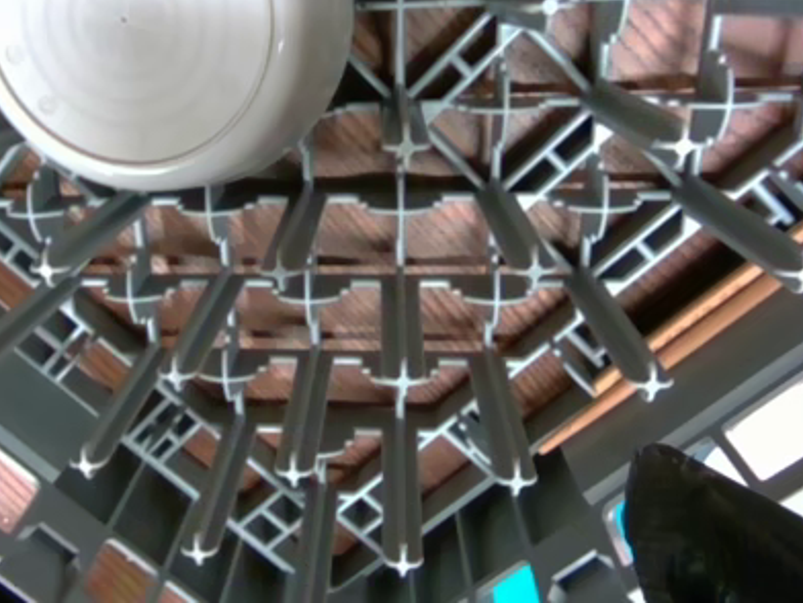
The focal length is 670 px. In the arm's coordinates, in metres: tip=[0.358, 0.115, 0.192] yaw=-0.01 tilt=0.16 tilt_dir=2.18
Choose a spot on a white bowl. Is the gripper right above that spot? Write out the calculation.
White bowl: at (160, 1)
Spot straight below the gripper: (353, 170)
Error right in the image: about -0.050 m
Error up in the image: about 0.065 m
Image right, in the arm's axes = (cos(yaw), sin(yaw)) = (cos(-0.01), sin(-0.01)) = (1.000, -0.010)
Image up, in the arm's axes = (-sin(yaw), cos(yaw)) = (0.010, 1.000)
Move = error right * image right + error up * image up = -0.050 * (1.000, -0.010) + 0.065 * (0.010, 1.000) = (-0.049, 0.066) m
Goal = tip + move = (0.358, 0.115) + (-0.049, 0.066) = (0.309, 0.181) m
Length of the move = sqrt((-0.049)^2 + 0.066^2) = 0.082 m
Lined up (within 0.02 m)? 0.082 >= 0.02, so no
